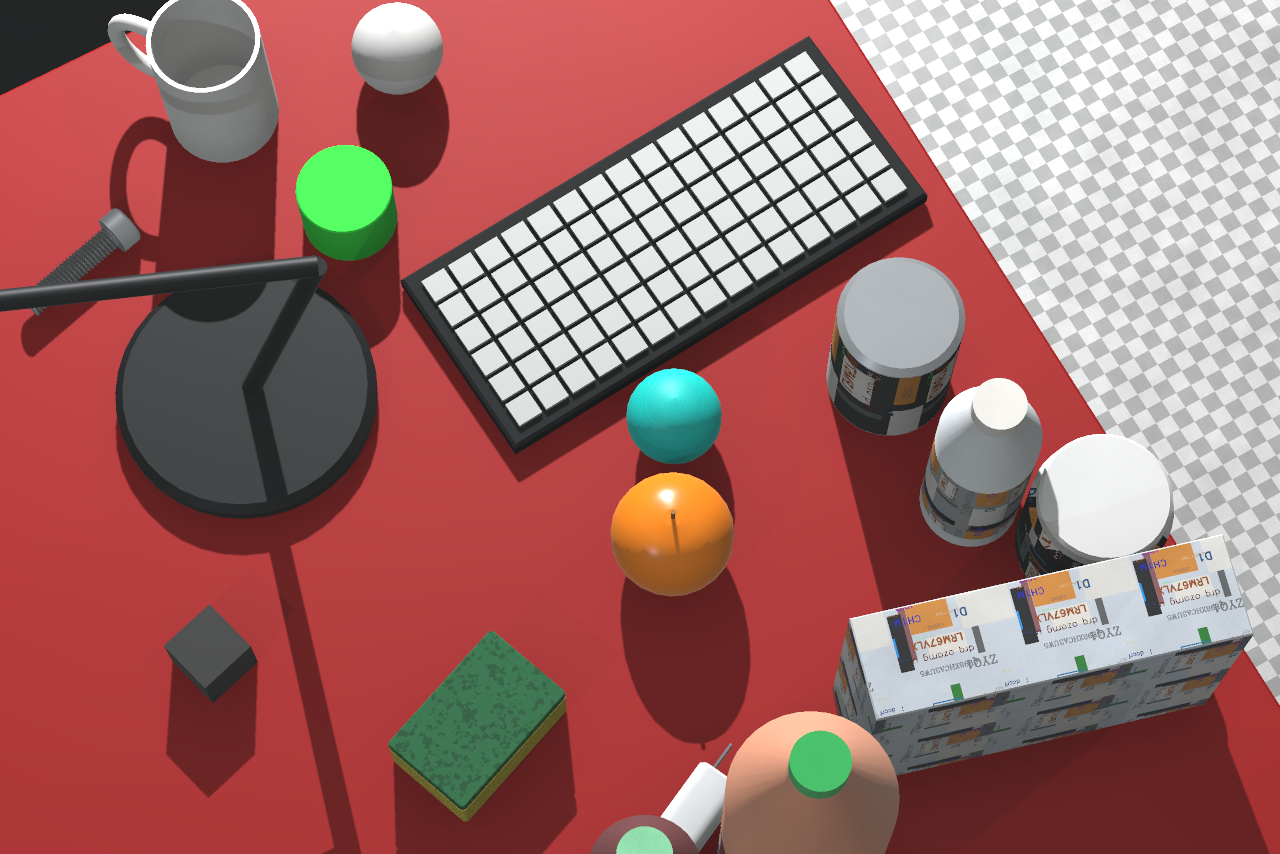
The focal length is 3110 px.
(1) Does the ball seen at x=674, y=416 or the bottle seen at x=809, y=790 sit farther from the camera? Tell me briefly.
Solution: Probably the ball.
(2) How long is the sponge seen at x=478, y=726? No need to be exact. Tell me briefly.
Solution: It's about 0.1 metres long.
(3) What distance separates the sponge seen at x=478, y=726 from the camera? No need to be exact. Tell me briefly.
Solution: Depth: 1.8 metres.
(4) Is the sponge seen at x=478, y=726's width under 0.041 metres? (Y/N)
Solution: N
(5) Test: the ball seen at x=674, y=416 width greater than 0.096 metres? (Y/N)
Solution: N
